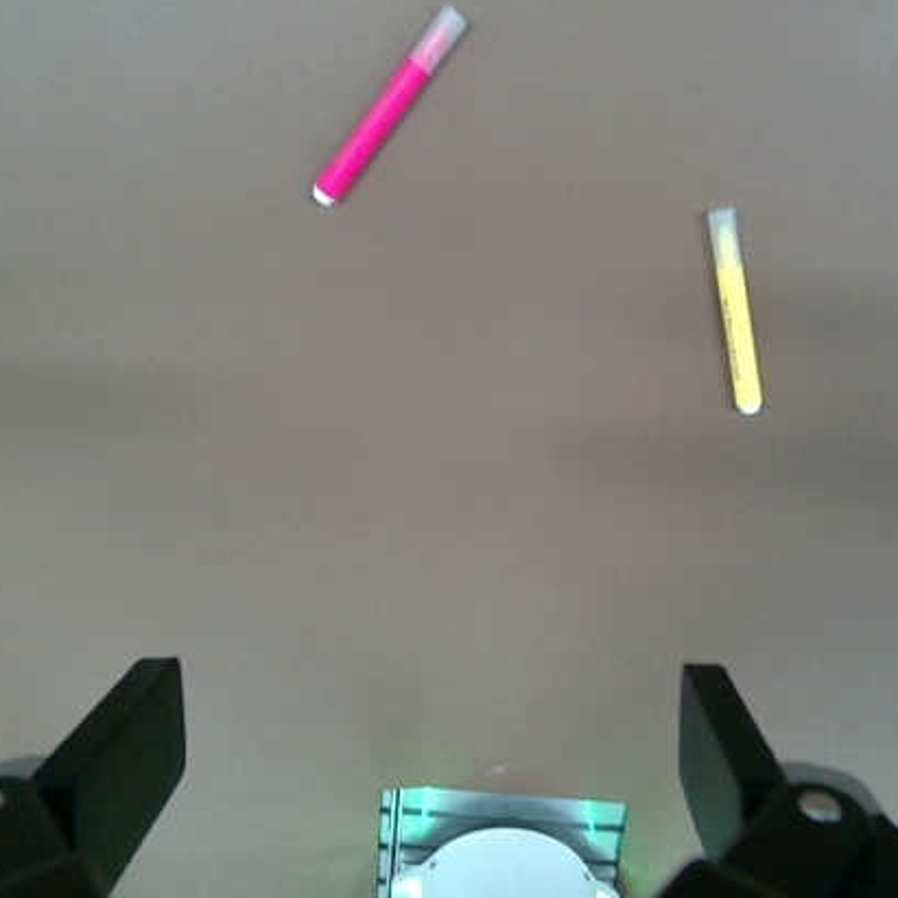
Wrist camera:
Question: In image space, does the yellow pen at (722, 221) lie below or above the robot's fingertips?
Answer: above

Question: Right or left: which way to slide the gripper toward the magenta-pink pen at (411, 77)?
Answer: left

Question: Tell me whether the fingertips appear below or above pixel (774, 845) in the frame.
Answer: above

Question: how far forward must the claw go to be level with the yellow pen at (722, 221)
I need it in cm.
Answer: 36.0

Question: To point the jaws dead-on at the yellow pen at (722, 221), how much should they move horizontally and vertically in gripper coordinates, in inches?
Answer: right: 5.9, up: 4.4

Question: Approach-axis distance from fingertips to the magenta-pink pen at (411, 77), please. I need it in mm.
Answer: 343

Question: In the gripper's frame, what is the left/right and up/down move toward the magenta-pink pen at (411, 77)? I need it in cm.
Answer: left: 3.5, up: 19.2

